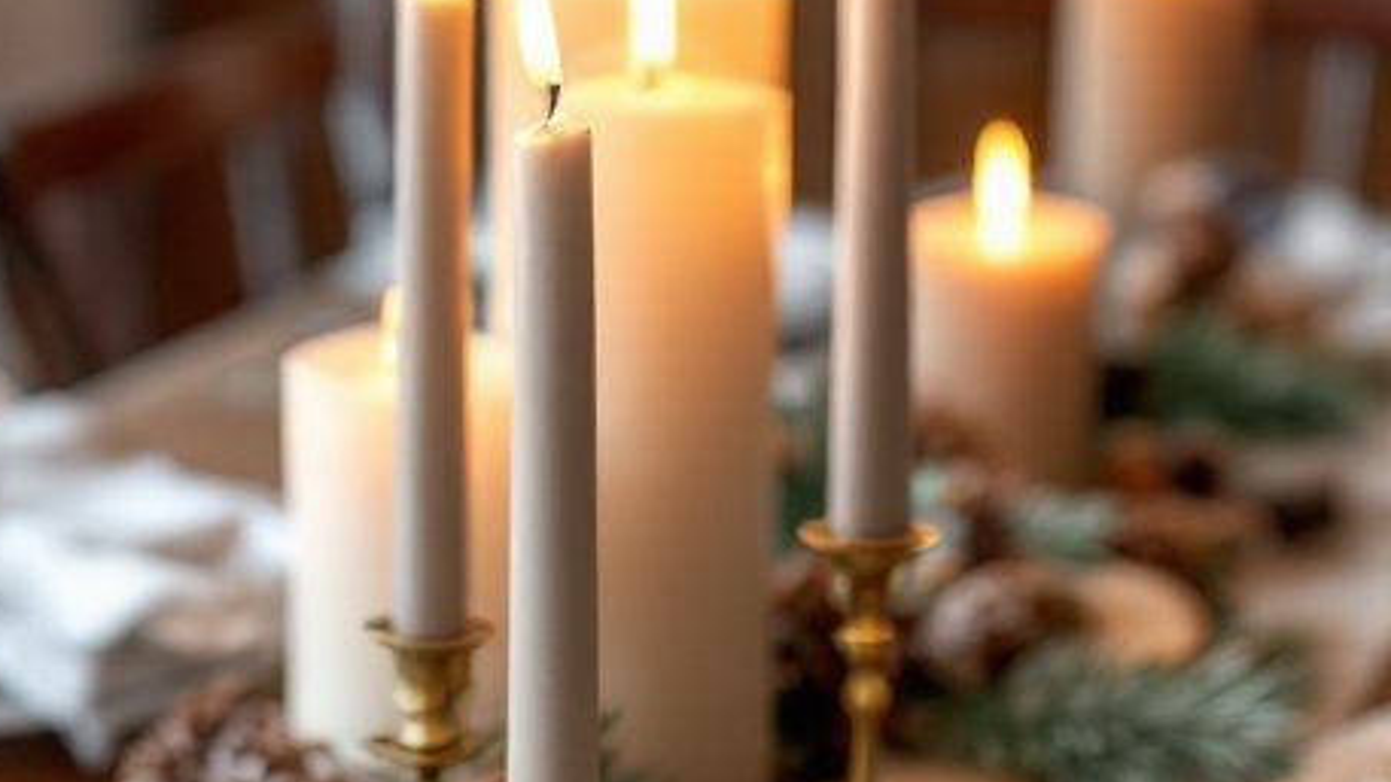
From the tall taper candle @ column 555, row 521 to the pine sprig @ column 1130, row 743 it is 0.4 meters.
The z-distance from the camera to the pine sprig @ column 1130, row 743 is 1.5 meters.
